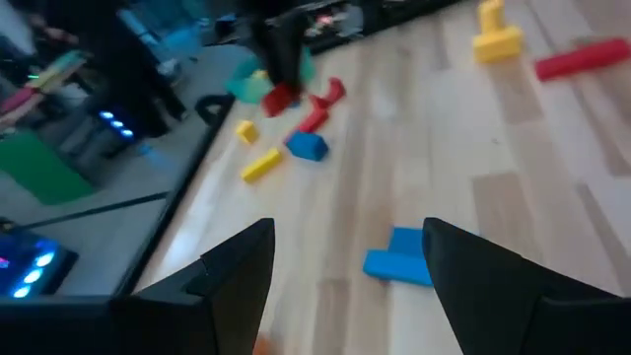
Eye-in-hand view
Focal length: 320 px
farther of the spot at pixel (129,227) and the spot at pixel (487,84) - the spot at pixel (129,227)
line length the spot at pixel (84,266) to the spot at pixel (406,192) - 254 centimeters
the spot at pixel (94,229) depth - 245 centimeters
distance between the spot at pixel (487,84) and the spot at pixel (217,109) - 58 centimeters
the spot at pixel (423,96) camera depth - 49 centimeters
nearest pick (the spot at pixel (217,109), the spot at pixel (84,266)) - the spot at pixel (217,109)
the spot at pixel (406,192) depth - 39 centimeters
